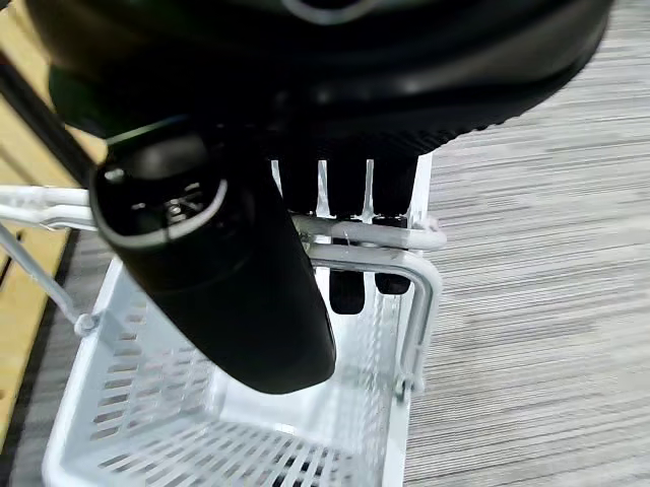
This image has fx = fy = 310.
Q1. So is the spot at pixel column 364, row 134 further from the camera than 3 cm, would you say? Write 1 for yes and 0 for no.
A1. 1

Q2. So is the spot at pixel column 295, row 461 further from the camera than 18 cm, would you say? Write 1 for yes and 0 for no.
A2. 1

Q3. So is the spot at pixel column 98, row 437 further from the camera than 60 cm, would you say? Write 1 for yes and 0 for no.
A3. 0

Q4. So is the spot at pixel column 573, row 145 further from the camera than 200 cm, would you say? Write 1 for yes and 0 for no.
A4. 0

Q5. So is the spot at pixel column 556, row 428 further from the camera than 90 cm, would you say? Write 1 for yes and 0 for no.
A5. 0

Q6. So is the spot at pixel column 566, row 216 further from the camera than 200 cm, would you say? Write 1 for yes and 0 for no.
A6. 0

